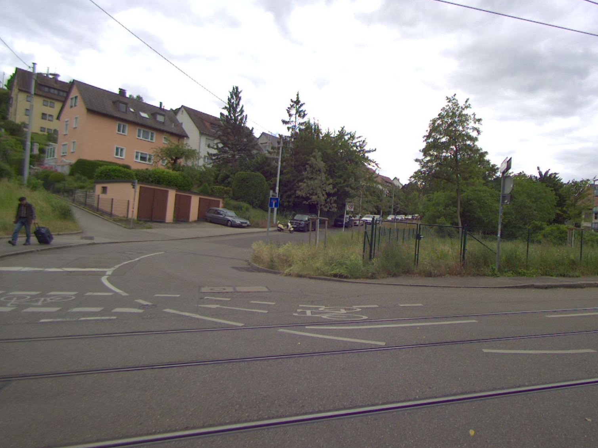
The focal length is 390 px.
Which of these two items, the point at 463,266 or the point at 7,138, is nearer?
the point at 463,266

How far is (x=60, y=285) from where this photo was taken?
844cm

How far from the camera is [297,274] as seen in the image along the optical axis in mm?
12180

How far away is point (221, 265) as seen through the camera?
1339 cm

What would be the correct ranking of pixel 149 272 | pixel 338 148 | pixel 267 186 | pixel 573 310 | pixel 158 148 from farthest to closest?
1. pixel 158 148
2. pixel 338 148
3. pixel 267 186
4. pixel 149 272
5. pixel 573 310

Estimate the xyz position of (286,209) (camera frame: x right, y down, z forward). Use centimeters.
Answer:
(-135, -159, 4405)

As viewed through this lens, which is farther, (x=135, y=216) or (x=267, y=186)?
(x=267, y=186)

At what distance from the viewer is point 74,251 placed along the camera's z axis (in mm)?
14078

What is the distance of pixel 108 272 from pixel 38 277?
150cm

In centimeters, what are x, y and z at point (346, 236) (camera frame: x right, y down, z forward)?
(300, 79, 2461)

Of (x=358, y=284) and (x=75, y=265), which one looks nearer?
(x=358, y=284)

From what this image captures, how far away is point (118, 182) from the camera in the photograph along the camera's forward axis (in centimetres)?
3198

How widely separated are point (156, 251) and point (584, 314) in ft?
45.6

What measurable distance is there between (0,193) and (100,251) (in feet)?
40.7

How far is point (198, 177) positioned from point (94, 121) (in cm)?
1322

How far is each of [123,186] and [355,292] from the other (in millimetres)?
27227

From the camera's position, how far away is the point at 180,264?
1288 centimetres

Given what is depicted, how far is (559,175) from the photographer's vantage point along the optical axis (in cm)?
7248

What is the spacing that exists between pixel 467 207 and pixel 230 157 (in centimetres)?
3598

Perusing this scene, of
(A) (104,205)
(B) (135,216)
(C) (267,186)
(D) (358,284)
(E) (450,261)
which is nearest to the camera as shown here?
(D) (358,284)

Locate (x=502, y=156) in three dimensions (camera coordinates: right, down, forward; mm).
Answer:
(6480, -2050, 11988)

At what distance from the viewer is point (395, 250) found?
507 inches

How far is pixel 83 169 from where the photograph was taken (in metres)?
42.7
